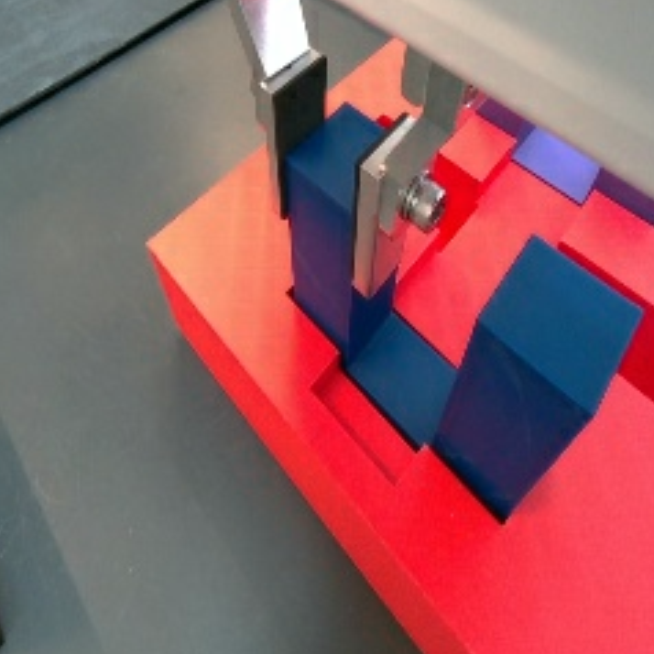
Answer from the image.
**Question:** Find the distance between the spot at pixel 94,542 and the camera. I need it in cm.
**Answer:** 18.9 cm

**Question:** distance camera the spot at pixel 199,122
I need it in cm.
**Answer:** 31.9 cm

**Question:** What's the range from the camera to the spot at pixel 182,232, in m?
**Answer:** 0.198 m

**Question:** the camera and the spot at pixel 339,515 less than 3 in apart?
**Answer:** no

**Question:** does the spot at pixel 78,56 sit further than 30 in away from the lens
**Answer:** no

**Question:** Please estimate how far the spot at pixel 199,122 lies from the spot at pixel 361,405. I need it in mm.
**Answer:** 230 mm

